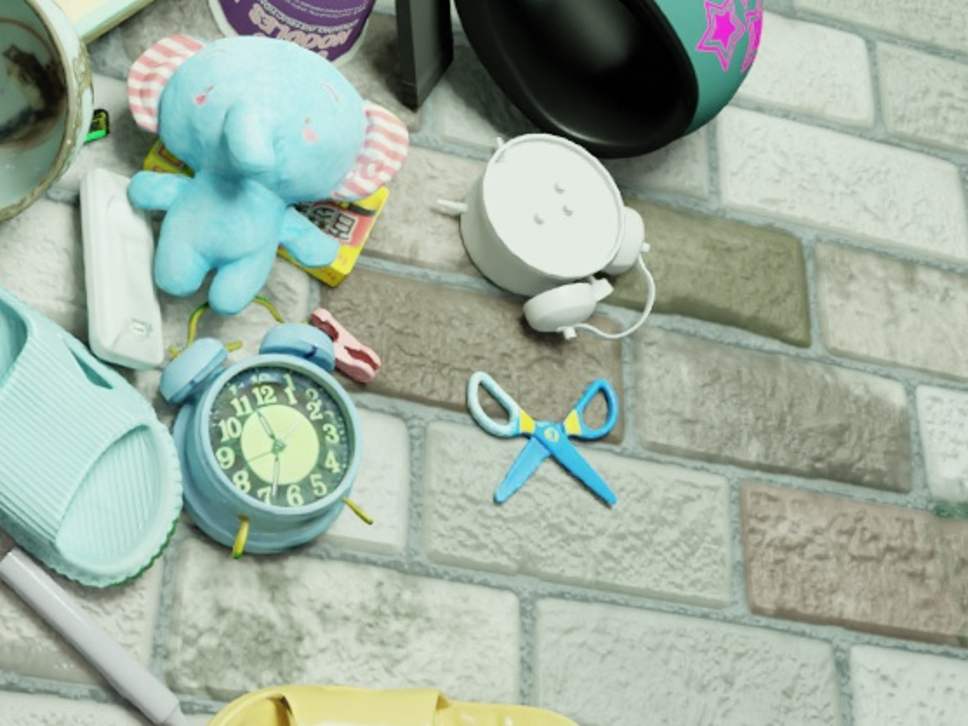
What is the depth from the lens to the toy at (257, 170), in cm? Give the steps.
Edges: (131, 177), (393, 177)
Real size across the line of sight ≈ 16.2 cm
Apparent size = 393 − 131 = 262 px
Focal length ≈ 1590 px
Depth = focal length × real size / apparent size = 1590 × 16.2 / 262 = 98.3 cm
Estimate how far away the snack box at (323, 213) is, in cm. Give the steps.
Edges: (142, 166), (381, 214)
Real size across the line of sight ≈ 16.2 cm
Apparent size = √((381 − 142)² + (214 − 166)²) = 244 px
Depth = focal length × real size / apparent size = 1590 × 16.2 / 244 = 105.6 cm
